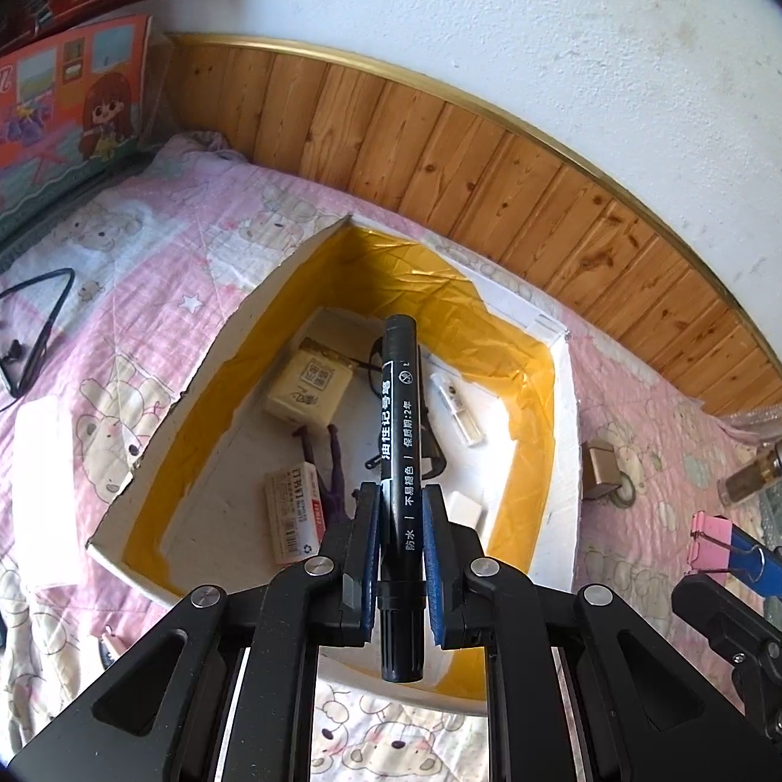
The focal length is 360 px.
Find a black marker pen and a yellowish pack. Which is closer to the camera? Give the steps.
Black marker pen: pixel (400, 458), depth ≈ 11.8 cm
Yellowish pack: pixel (308, 379), depth ≈ 28.6 cm
Depths: 11.8 < 28.6
Closer: black marker pen
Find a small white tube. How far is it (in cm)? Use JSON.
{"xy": [457, 409], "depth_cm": 34.5}
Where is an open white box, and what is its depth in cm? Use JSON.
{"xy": [565, 458], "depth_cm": 22.3}
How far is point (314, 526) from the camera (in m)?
0.216
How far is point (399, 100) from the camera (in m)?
0.389
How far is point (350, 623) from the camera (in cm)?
6.3
